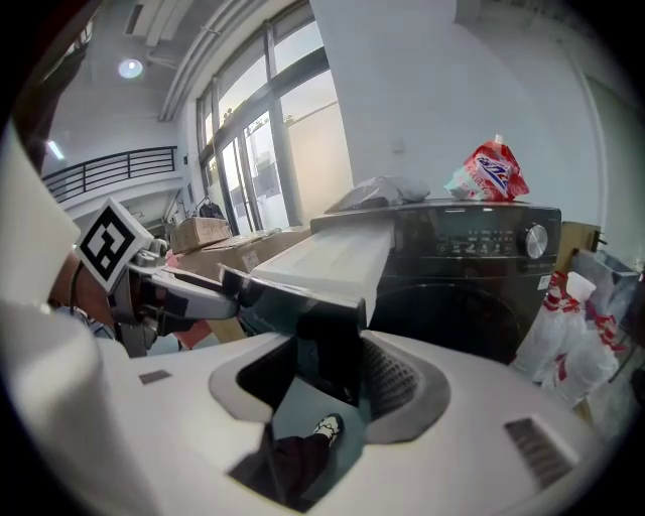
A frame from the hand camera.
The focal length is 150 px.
what is distance of the surface at (251, 187) to the camera
2.07 m.

what is distance of the surface at (363, 173) to the camera
1.06 m.

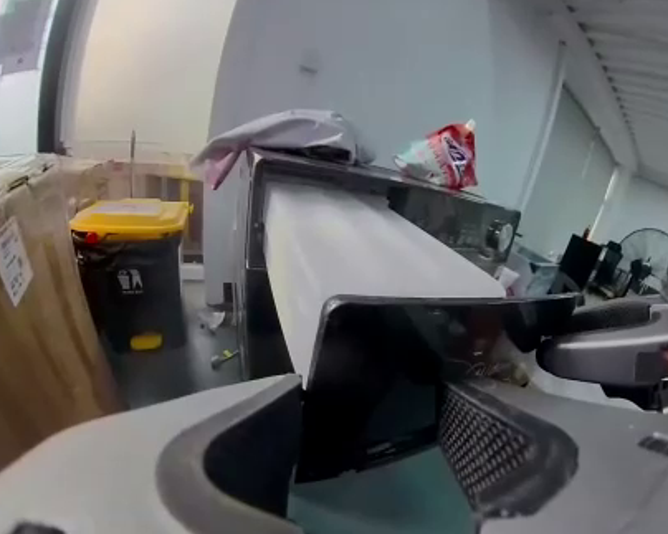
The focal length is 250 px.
what is distance of the surface at (551, 248) to the camera
2.56 m.

what is distance of the panel at (387, 379) to the camera
0.11 m.

